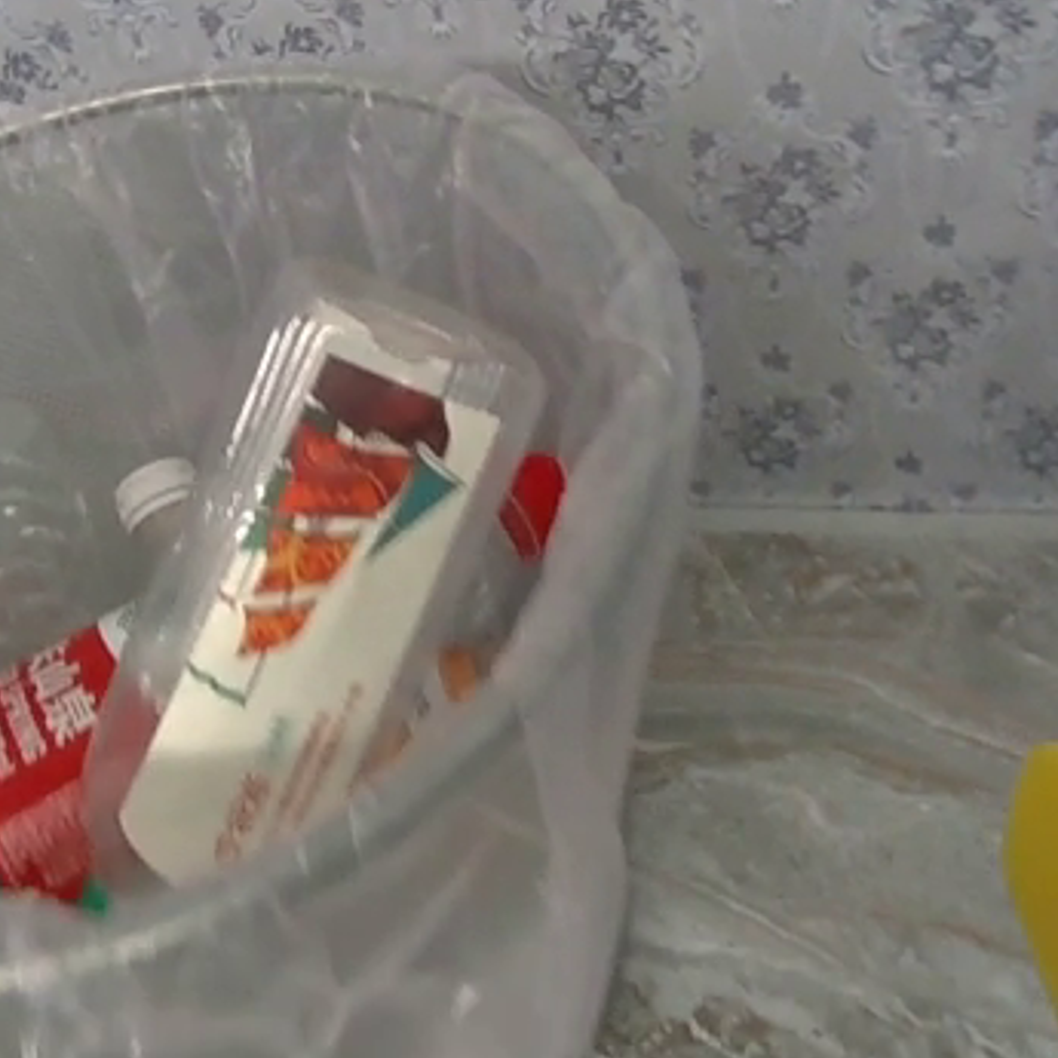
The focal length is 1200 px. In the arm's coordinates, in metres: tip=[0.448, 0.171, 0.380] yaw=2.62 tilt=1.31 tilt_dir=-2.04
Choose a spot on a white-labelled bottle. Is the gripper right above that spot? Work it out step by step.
White-labelled bottle: at (326, 605)
Spot straight below the gripper: below the picture
Offset right in the picture ≈ -0.038 m
Offset up in the picture ≈ 0.104 m
Picture right, in the arm's axes = (cos(yaw), sin(yaw)) = (cos(2.62), sin(2.62)) = (-0.867, 0.498)
Picture up, in the arm's axes = (-sin(yaw), cos(yaw)) = (-0.498, -0.867)
Move = offset right · picture right + offset up · picture up = -0.038 · (-0.867, 0.498) + 0.104 · (-0.498, -0.867) = (-0.019, -0.109) m
New position = tip + move = (0.448, 0.171) + (-0.019, -0.109) = (0.429, 0.062) m
Length of the move = √((-0.019)² + (-0.109)²) = 0.111 m
Lined up (within 0.02 m)? 0.111 ≥ 0.02, so no
